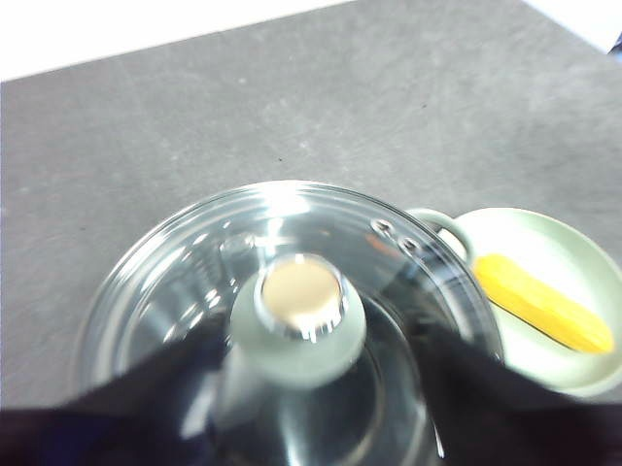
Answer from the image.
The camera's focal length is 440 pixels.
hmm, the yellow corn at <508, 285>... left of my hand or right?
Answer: right
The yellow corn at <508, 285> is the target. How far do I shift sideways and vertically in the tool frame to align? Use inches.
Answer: right by 6.9 in, then down by 4.6 in
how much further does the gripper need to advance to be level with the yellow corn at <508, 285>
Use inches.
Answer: approximately 9.8 in
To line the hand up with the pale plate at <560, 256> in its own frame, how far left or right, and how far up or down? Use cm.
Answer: right by 26.0 cm, then down by 11.9 cm
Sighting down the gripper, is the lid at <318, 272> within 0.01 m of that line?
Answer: no
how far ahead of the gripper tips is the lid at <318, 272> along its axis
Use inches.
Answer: approximately 3.2 in
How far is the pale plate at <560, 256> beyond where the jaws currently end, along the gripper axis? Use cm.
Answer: approximately 32.4 cm
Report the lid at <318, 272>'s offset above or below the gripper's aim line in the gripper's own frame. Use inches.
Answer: down by 0.9 in
